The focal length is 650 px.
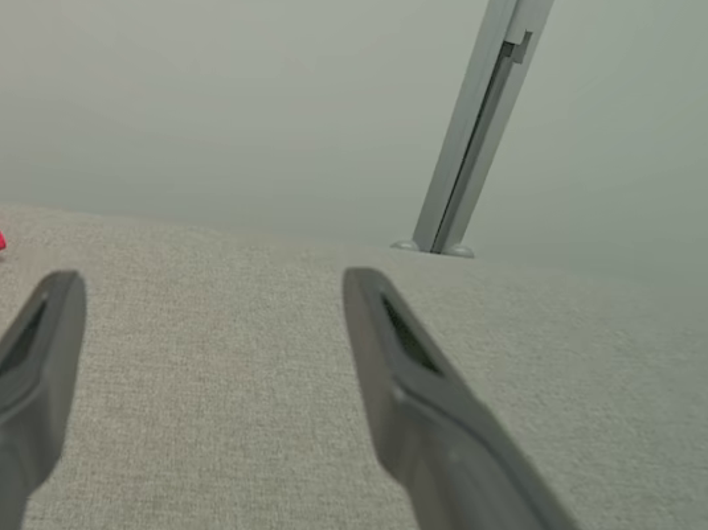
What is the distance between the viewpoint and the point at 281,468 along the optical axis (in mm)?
267

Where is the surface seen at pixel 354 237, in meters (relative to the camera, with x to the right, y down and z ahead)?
(-0.001, -0.035, 0.816)

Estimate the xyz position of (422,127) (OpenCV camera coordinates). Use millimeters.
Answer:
(77, -158, 762)

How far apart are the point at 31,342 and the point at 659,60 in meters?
0.82

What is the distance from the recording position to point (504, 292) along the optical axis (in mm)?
470

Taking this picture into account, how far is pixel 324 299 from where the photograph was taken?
400 millimetres

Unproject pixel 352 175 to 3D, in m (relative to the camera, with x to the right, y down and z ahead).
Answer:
(-0.003, -0.107, 0.775)

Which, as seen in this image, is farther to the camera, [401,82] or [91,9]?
[401,82]

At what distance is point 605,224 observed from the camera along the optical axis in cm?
87.4

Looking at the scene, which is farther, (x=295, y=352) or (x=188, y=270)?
(x=188, y=270)

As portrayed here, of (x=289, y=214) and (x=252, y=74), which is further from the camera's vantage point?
(x=289, y=214)

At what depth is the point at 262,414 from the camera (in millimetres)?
291

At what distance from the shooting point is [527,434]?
1.075ft

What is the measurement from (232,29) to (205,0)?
40 mm

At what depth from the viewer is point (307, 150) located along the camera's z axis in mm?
748

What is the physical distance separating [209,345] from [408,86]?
492 mm

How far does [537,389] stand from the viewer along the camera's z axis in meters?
0.36

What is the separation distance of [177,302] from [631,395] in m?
0.25

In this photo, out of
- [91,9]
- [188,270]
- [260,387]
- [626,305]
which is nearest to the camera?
[260,387]

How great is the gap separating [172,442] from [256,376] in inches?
2.38

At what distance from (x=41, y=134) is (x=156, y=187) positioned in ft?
0.47

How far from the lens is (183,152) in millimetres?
721

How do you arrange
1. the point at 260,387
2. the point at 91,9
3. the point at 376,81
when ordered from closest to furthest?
the point at 260,387
the point at 91,9
the point at 376,81
